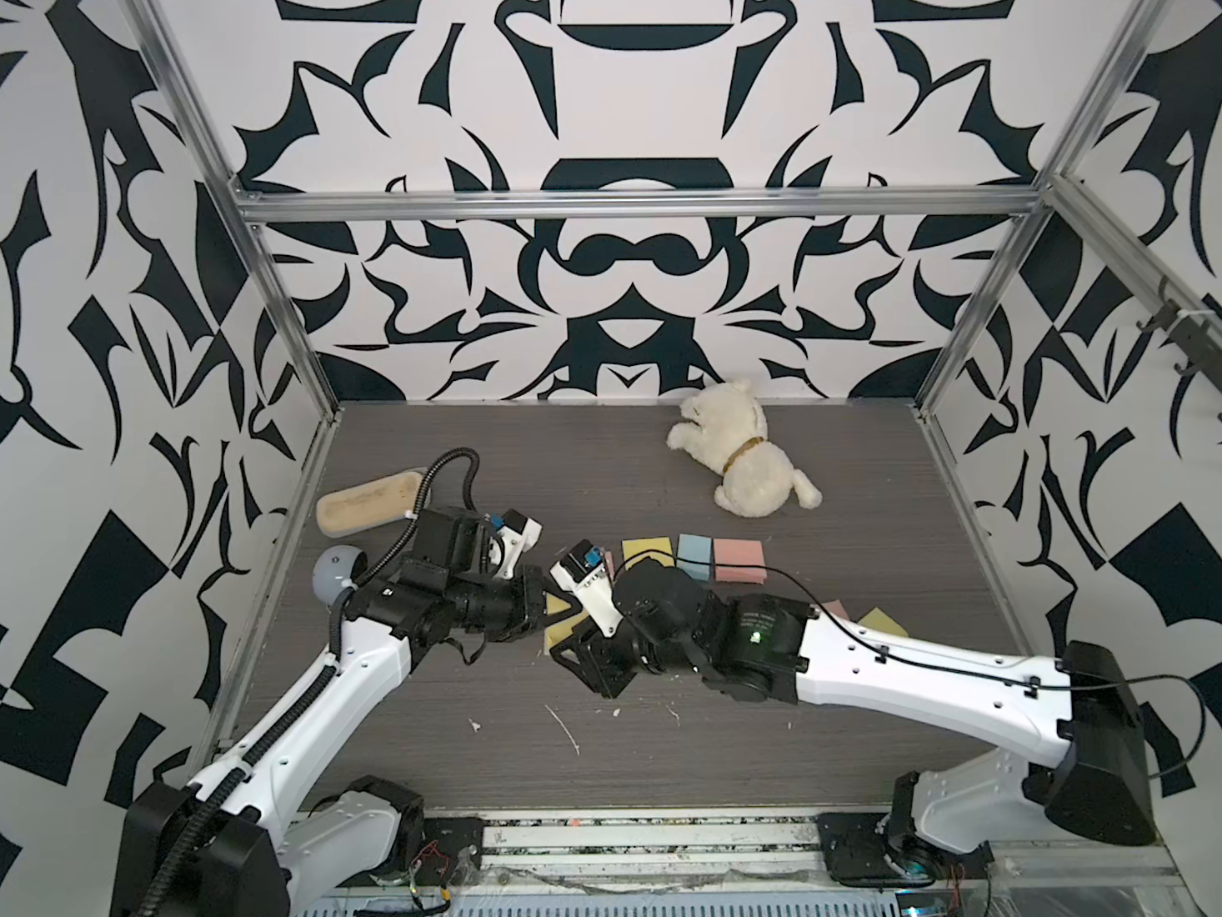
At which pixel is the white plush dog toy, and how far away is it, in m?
(724, 428), 1.054 m
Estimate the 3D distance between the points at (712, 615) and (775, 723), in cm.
38.9
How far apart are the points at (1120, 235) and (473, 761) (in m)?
1.072
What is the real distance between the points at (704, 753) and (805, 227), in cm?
79.4
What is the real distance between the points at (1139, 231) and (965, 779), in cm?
70.4
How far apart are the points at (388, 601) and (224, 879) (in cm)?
23.7
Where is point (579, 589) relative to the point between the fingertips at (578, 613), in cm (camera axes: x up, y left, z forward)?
5.4, -0.6, -13.3
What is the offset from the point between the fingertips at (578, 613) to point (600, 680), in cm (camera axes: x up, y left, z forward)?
-2.9, -2.7, -15.5
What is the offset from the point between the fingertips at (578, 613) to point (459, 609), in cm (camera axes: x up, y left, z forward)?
2.8, 12.0, -10.6
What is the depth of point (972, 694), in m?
0.460
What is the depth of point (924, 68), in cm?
82.2
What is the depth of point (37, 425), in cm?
62.5
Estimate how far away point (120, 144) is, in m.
0.734
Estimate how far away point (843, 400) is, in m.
1.263
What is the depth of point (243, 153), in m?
0.891
